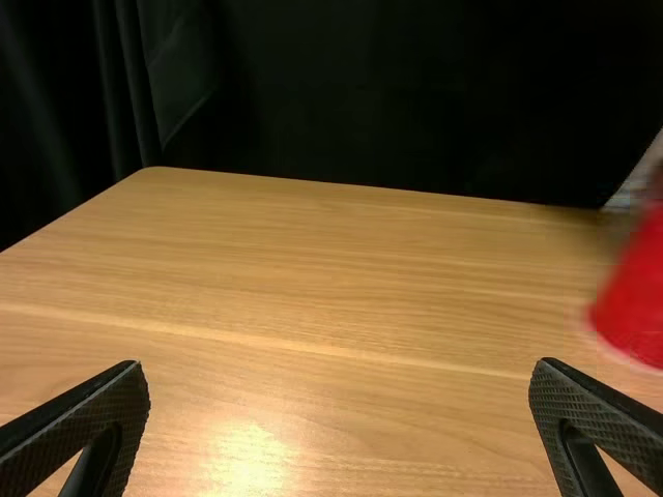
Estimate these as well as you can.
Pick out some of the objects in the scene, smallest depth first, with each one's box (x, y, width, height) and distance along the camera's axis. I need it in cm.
red cup: [589, 202, 74, 167], 32.5 cm
black curtain: [0, 0, 663, 247], 62.0 cm

